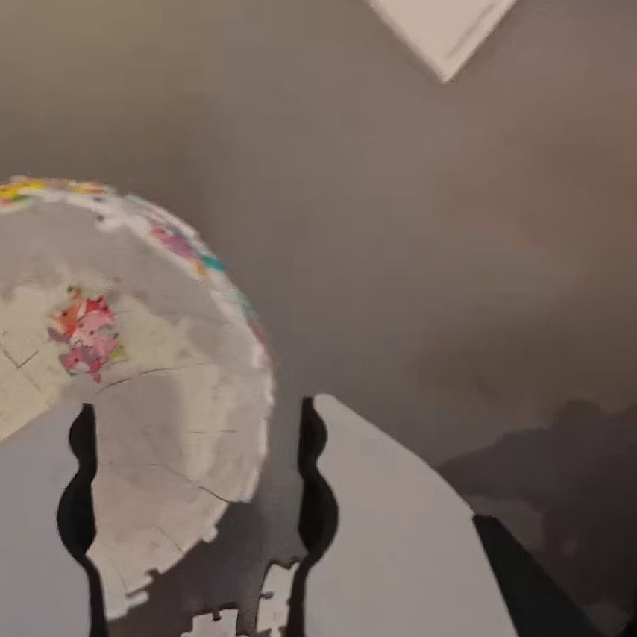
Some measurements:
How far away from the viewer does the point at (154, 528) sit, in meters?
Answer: 0.174 meters.
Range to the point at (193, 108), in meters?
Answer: 0.236 meters.
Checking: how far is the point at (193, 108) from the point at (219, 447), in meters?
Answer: 0.130 meters.
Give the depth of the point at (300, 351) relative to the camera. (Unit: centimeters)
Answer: 26.8 centimeters.
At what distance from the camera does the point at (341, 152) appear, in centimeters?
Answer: 25.8 centimeters.
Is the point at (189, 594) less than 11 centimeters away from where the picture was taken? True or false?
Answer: False.
